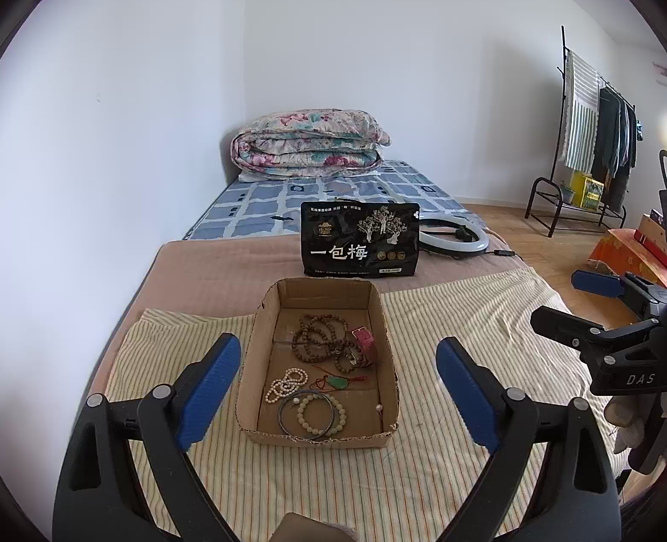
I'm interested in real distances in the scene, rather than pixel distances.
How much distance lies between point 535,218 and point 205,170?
7.300 ft

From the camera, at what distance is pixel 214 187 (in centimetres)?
101.8

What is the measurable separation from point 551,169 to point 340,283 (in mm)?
2528

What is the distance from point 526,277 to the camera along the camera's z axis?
0.53 meters

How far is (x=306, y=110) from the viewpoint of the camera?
1124 millimetres

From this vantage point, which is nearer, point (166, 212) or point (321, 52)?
point (166, 212)

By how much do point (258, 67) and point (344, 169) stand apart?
0.92 metres

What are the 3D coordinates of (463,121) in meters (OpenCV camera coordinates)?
(0.931, -1.067, 1.505)

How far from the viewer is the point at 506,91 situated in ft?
4.37

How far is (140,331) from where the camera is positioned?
1.262ft

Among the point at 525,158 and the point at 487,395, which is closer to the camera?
the point at 487,395

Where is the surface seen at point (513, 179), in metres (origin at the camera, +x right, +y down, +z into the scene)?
(1.519, -0.767, 1.758)

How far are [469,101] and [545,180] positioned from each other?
814mm

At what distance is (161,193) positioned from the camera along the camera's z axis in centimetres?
59.9

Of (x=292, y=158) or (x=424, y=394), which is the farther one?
(x=292, y=158)

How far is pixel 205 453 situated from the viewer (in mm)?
242

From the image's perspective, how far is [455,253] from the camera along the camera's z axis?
592 millimetres
